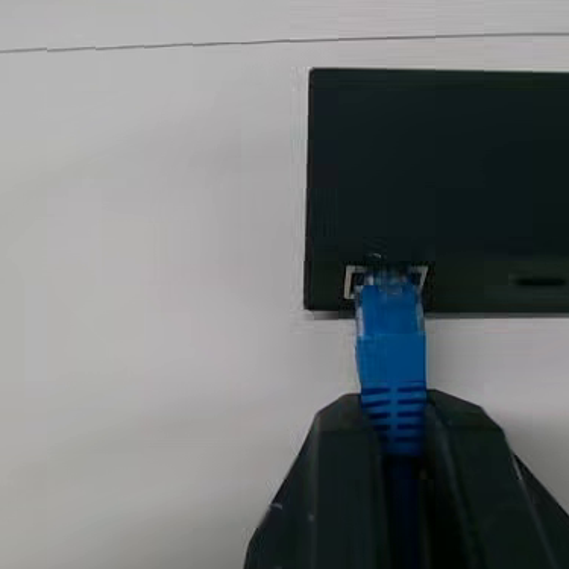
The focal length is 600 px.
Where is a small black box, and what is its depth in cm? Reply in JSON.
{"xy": [468, 176], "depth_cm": 10.4}
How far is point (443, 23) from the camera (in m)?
0.160
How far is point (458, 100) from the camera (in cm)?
11.1
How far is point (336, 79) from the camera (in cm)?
11.3
